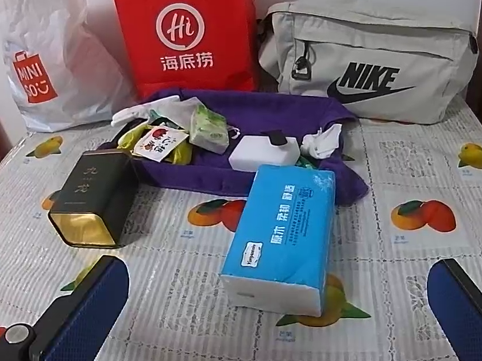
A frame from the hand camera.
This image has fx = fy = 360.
1. Treating the picture as a map oriented with north at the top, which is further south: the blue tissue pack or the purple pouch?
The blue tissue pack
2. If the image is read out row by row starting from the top, is the blue tissue pack reached before the purple pouch?
No
3. For someone facing the camera, would it be right to tell them the blue tissue pack is on their right compared to the purple pouch?
No
4. Which of the blue tissue pack or the purple pouch could be slid left, as the camera sees it, without getting any closer to the other?
The purple pouch
